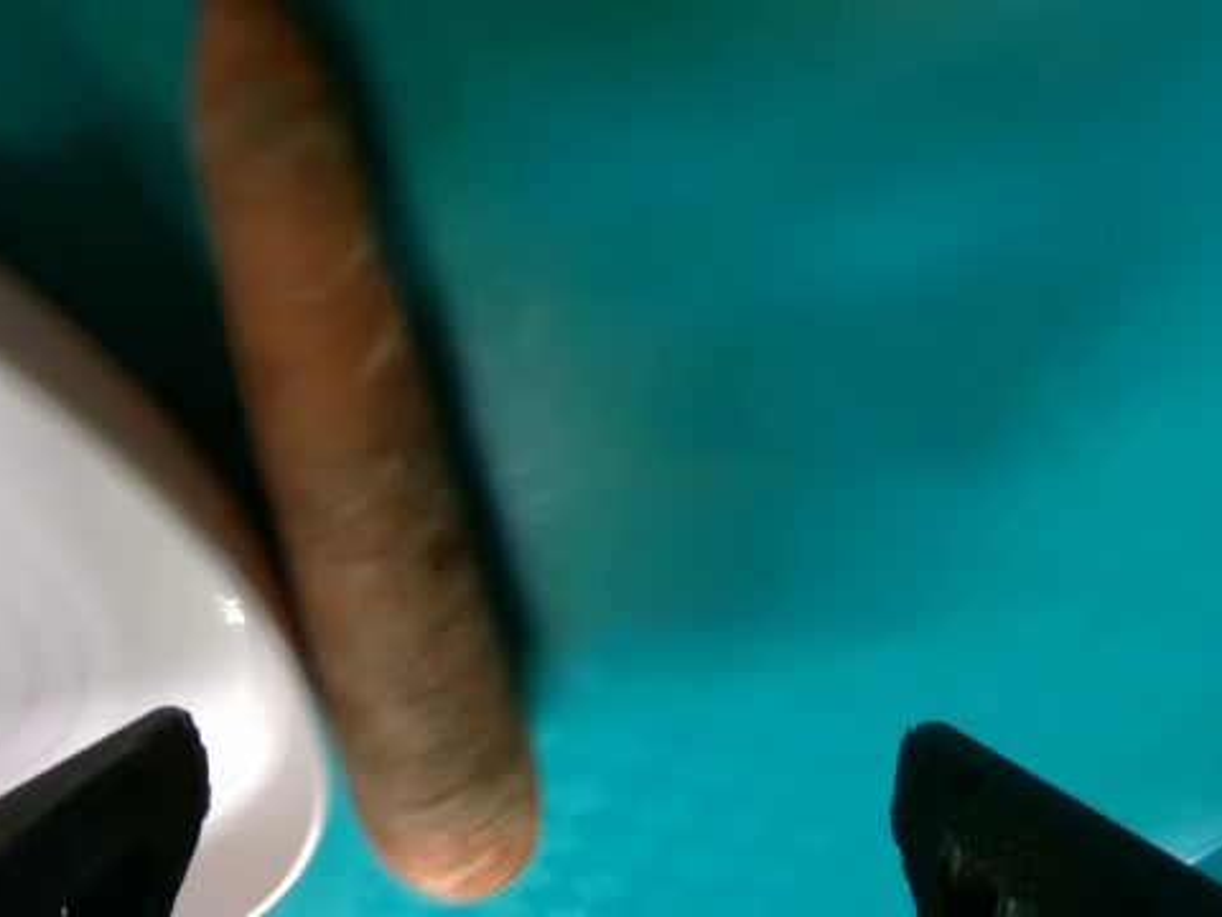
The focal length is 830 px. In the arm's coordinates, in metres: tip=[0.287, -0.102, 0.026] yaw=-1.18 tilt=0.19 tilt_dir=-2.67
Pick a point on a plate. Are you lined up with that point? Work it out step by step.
Plate: pixel (3, 589)
Going straight down, the gripper lands at: (543, 559)
Offset right in the picture: about -0.077 m
Offset up in the picture: about -0.002 m
Picture right, in the arm's axes = (cos(yaw), sin(yaw)) = (cos(-1.18), sin(-1.18)) = (0.381, -0.925)
Picture up, in the arm's axes = (-sin(yaw), cos(yaw)) = (0.925, 0.381)
Move = offset right * picture right + offset up * picture up = -0.077 * (0.381, -0.925) + (-0.002) * (0.925, 0.381) = (-0.031, 0.070) m
New position = tip + move = (0.287, -0.102) + (-0.031, 0.070) = (0.256, -0.032) m
Distance to move = sqrt((-0.031)^2 + 0.070^2) = 0.077 m
Lined up (within 0.02 m)? 0.077 >= 0.02, so no
